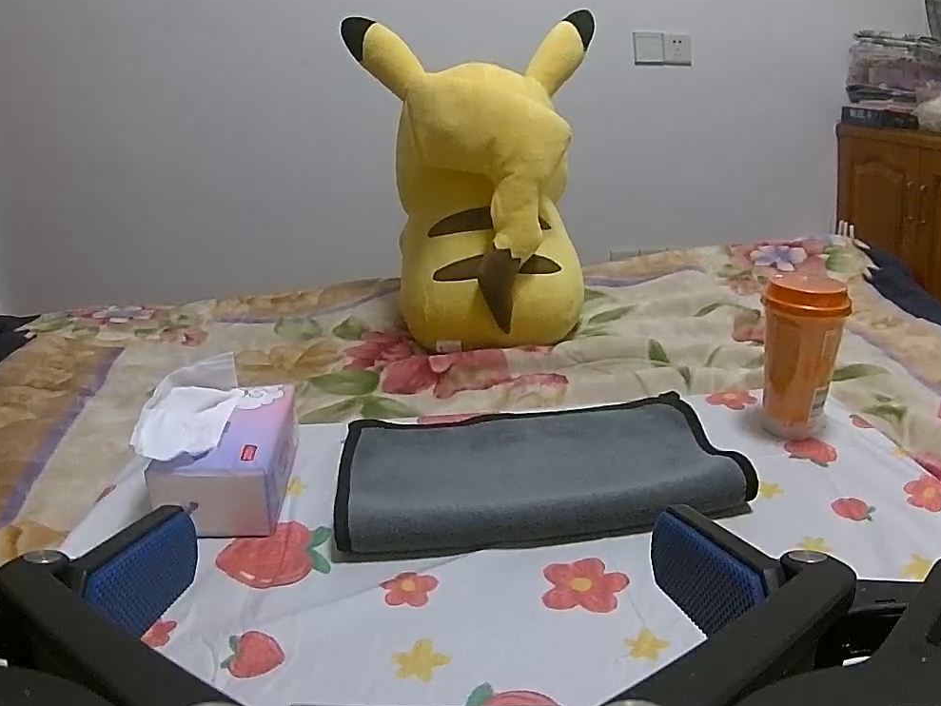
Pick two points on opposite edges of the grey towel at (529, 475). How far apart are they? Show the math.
Real span ≈ 30.1 cm
Endpoints: (336, 492), (745, 457)
Span in the image = √((745 - 336)² + (492 - 457)²) = 410 px
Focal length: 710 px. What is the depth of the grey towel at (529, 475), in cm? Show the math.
Depth = focal length · real span / span in the image = 710 · 30.1 / 410 = 52.1 cm
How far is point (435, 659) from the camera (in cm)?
36.1
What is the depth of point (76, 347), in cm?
88.5
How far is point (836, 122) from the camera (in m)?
1.815
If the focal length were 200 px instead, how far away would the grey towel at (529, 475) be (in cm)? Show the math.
Depth = focal length · real span / span in the image = 200 · 30.1 / 410 = 14.7 cm
